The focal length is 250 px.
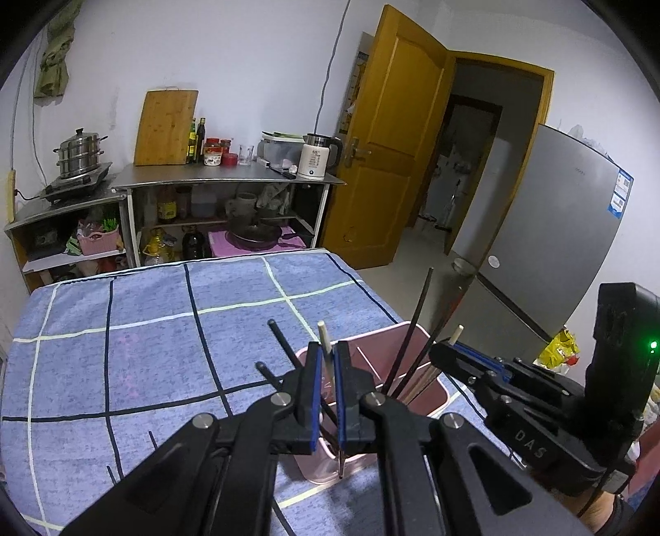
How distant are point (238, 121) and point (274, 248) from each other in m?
0.804

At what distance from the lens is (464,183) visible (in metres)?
3.300

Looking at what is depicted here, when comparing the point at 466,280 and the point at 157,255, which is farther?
the point at 466,280

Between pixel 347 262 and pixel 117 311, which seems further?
pixel 347 262

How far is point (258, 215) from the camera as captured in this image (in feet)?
4.756

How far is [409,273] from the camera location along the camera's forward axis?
7.156 feet

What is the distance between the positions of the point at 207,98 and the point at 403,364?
1.533 metres

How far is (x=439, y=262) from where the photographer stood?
2.592m

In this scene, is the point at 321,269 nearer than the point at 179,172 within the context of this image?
Yes

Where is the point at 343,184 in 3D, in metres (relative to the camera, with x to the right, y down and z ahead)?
(0.095, -0.546, 1.329)

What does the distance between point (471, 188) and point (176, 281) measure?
300.8 centimetres

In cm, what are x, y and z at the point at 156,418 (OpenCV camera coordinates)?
(-20.1, 16.0, 22.0)

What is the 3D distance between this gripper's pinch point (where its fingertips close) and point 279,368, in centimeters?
22.8

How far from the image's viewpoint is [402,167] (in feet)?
5.241

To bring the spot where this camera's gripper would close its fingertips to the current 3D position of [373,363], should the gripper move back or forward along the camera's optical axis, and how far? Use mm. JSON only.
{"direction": "forward", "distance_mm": 131}

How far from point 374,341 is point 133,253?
1.181 meters

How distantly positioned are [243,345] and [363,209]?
146.8cm

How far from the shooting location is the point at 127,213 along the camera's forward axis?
0.807 m

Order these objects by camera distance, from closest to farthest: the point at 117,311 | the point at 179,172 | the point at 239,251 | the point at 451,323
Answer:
the point at 117,311, the point at 179,172, the point at 451,323, the point at 239,251

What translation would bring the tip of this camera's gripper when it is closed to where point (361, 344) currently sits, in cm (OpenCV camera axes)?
(3.5, 2.4, 11.0)

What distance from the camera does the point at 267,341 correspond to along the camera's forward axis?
36.9 cm

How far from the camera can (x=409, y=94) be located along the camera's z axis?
122.7 centimetres

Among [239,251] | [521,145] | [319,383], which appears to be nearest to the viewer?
[319,383]

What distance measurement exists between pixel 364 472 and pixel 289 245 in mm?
1267

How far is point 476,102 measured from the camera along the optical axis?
201.3 cm

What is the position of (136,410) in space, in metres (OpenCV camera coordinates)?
(-0.231, 0.154, 0.215)

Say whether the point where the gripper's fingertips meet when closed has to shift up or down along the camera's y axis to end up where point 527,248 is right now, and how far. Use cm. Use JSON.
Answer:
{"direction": "up", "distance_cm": 17.9}
